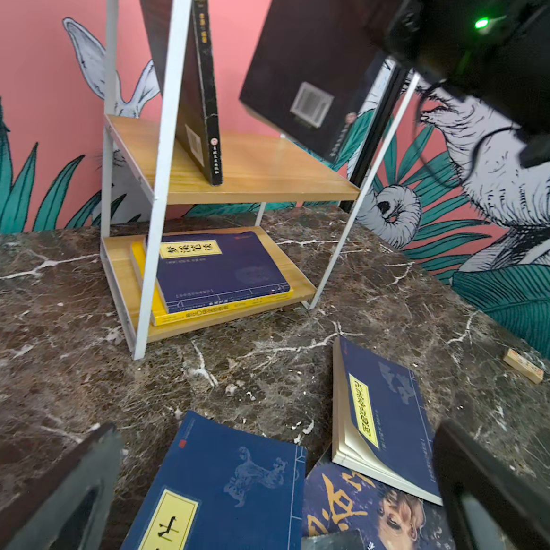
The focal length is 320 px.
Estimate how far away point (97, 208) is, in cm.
56.7
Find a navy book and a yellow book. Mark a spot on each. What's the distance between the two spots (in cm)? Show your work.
Navy book: pixel (225, 494), depth ~ 27.6 cm
Yellow book: pixel (162, 316), depth ~ 38.2 cm
Difference across the image ~ 15.5 cm
Depth difference = 38.2 - 27.6 = 10.6 cm
Straight-line distance = sqrt(difference across the image**2 + depth difference**2) = sqrt(15.5**2 + 10.6**2) = 18.8 cm
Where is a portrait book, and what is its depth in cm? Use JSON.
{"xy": [348, 501], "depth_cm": 31.3}
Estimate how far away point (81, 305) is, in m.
0.423
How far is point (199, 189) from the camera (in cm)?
30.8
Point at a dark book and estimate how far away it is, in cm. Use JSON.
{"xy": [212, 267], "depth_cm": 46.0}
